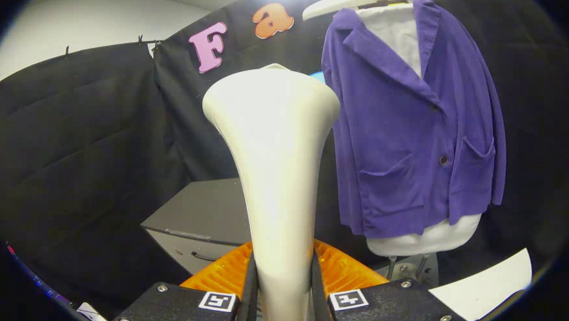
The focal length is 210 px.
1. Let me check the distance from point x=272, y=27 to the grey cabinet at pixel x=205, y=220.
1.030 m
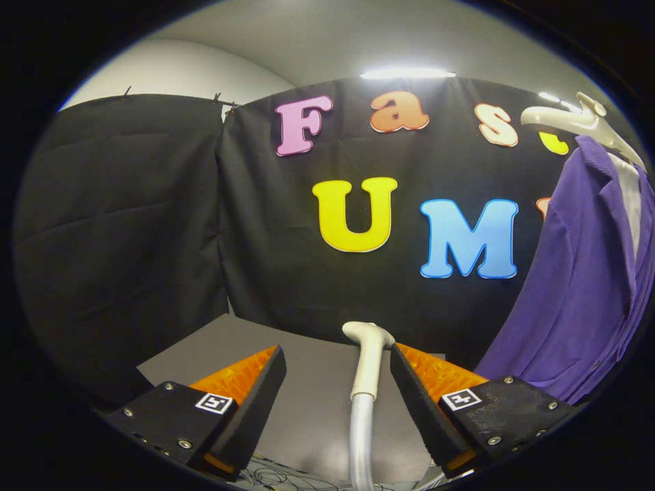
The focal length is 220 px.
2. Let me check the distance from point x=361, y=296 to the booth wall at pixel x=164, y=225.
0.853 m
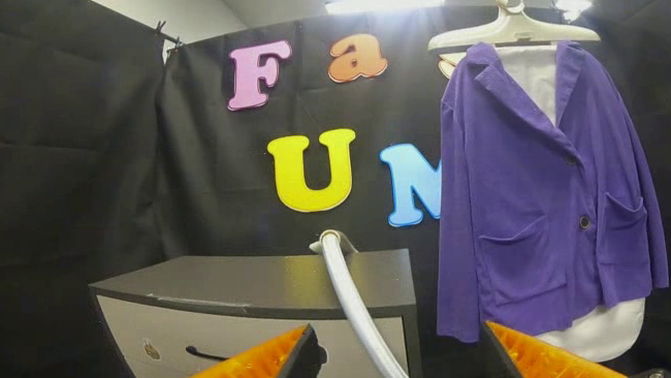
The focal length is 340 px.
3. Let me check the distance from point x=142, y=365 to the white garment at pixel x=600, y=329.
0.771 m
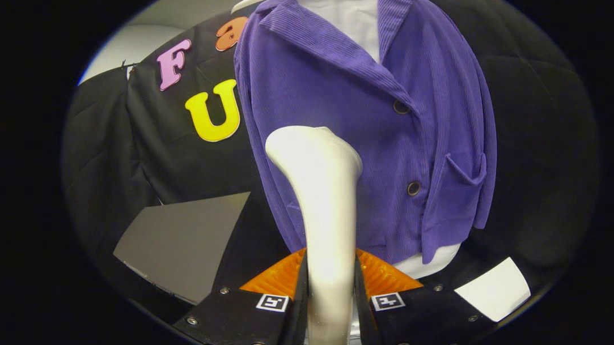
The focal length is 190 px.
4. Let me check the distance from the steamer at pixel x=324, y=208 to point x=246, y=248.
0.280 m
